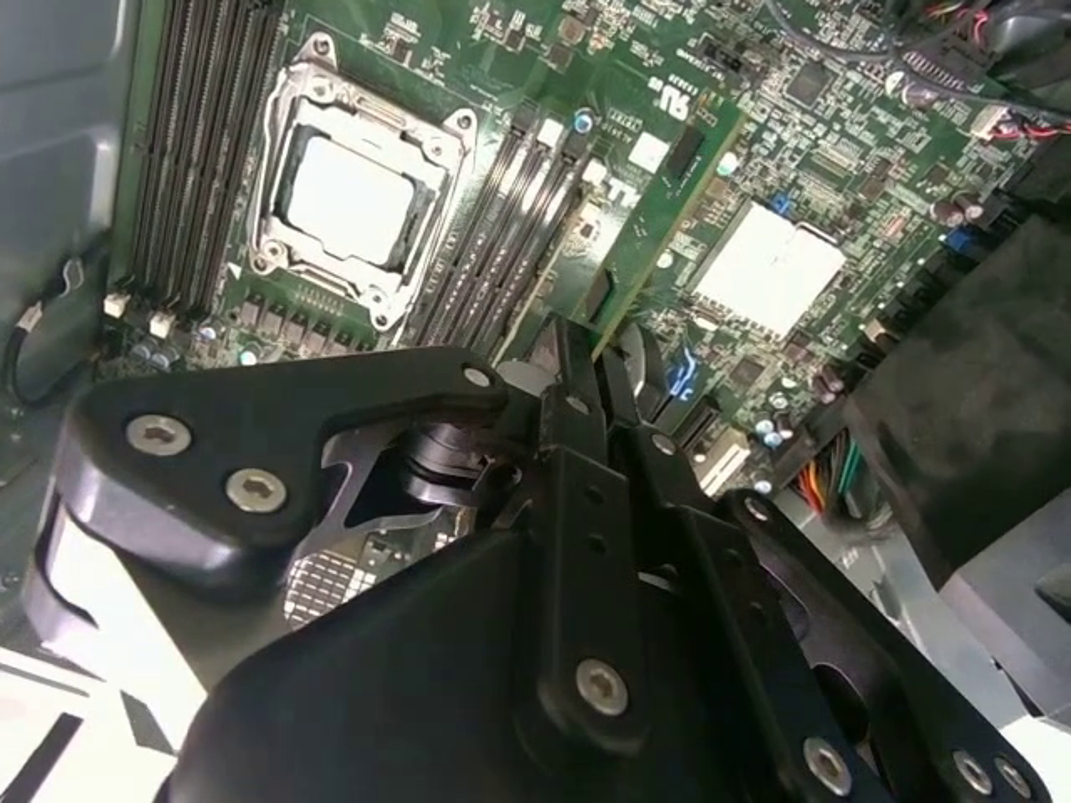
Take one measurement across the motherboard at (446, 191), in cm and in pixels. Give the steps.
Physical size ≈ 31.7 cm
Opposite edges: (127, 131), (911, 279)
Apparent size = √((911 - 127)² + (279 - 131)²) = 798 px
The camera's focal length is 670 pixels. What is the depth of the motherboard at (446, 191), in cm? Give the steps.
Distance = focal length · physical size / apparent size = 670 · 31.7 / 798 = 26.6 cm
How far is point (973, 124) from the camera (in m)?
0.232
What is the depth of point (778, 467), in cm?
30.7
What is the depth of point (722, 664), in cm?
7.9
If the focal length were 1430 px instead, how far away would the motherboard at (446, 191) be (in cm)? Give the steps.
Distance = focal length · physical size / apparent size = 1430 · 31.7 / 798 = 56.8 cm
